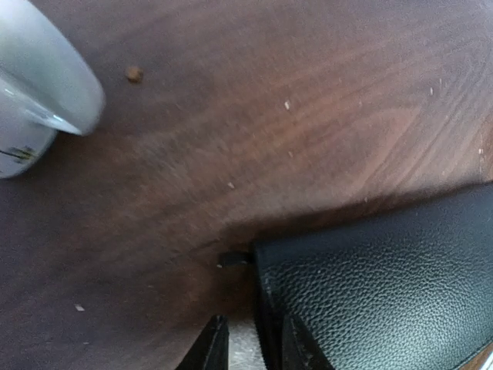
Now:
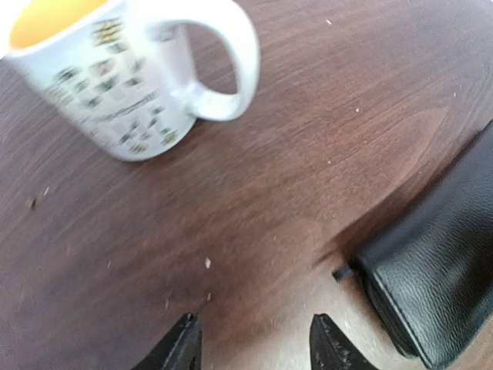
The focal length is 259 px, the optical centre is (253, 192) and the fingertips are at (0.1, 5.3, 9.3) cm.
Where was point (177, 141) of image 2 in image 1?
[37, 155]
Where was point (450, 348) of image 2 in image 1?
out of view
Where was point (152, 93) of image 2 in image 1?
out of view
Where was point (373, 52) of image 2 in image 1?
[328, 22]
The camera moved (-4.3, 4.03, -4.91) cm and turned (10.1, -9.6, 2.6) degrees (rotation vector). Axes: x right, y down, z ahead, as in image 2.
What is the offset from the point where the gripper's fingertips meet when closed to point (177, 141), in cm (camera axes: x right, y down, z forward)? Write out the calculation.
In image 1: (37, 155)
Lens distortion: too large to triangulate
Depth by eye ~ 17.1 cm
Right of the camera ~ -5.2 cm
Down from the camera ~ -3.5 cm
From the fingertips = (right, down, depth) - fingertips = (-5.2, -3.5, 17.1) - (0.1, 5.3, 9.3) = (-5.3, -8.8, 7.8) cm
Would closing now pinch that exact spot? no
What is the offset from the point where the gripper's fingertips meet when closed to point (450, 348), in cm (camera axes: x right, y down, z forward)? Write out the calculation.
In image 1: out of view, so can't triangulate
Depth by eye ~ 10.8 cm
Right of the camera ~ 12.2 cm
Down from the camera ~ 9.7 cm
From the fingertips = (right, down, depth) - fingertips = (12.2, 9.7, 10.8) - (0.1, 5.3, 9.3) = (12.1, 4.4, 1.5) cm
Would closing now pinch that exact spot? no
